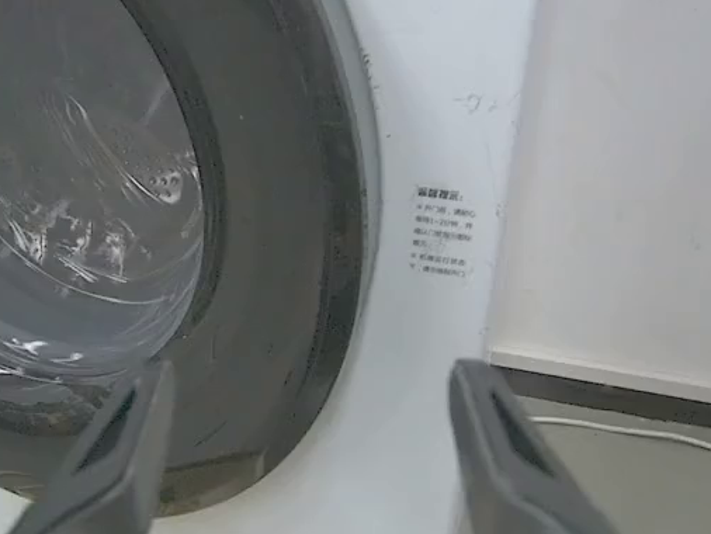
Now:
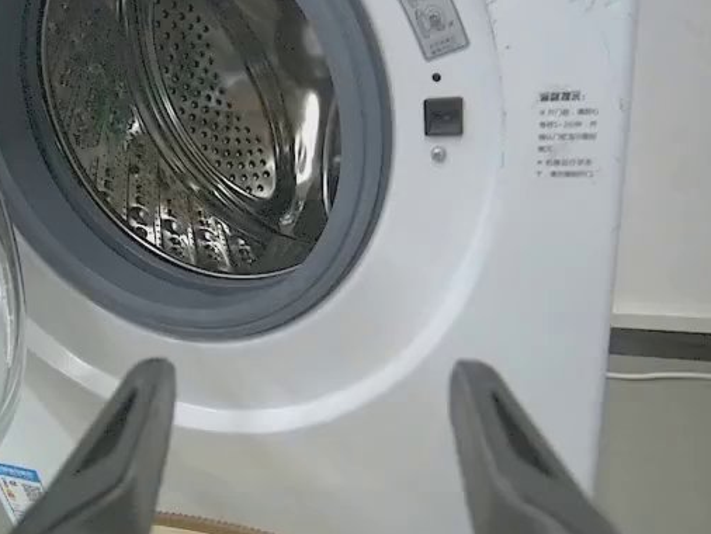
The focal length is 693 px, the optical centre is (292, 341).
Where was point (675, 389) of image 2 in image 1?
[560, 435]
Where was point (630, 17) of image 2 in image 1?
[514, 126]
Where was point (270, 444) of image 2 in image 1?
hidden
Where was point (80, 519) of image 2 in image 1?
on the gripper
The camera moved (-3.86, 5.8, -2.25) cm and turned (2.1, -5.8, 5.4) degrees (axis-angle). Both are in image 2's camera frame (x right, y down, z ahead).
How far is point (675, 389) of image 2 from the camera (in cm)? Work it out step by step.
Same point in image 1: (560, 435)
Lens distortion: small
Corrected for the turn = (560, 435) rotated by (-2.1, 5.8, -5.4) degrees = (655, 436)
Disparity in y = 436 - 389 = 47 px
Pixels from centre = 436 - 341 = 95 px
Depth = (focal length * move down - pixels from centre * move ahead) / disparity = (693 * 5.8 - 95 * (-2.25)) / 47 = (4019.4 - (-213.75)) / 47 = 4233.15 / 47 = 90.1 cm
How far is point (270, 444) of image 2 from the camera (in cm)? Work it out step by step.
Same point in image 1: hidden, so can't triangulate
Depth ~ 55.8 cm
